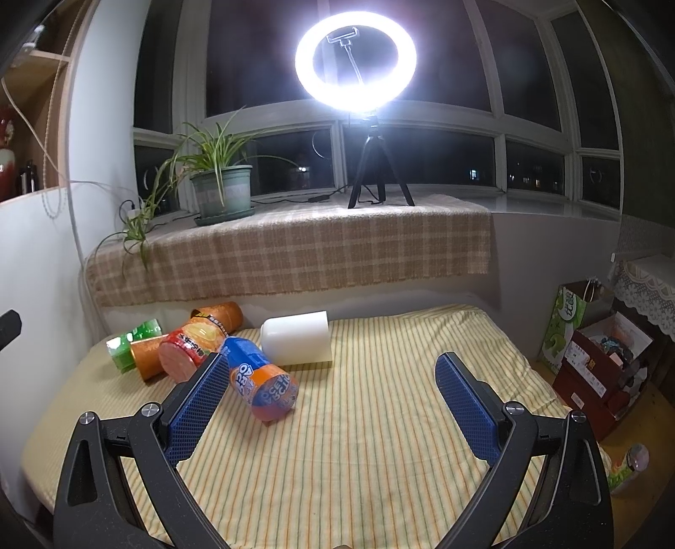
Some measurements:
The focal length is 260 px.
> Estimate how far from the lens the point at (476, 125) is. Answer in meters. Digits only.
1.015
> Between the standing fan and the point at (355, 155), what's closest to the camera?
not in view
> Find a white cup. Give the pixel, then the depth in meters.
(298, 344), 0.341m
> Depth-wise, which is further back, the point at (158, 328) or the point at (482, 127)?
point at (482, 127)
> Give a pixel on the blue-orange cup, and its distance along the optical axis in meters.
(262, 384), 0.253m
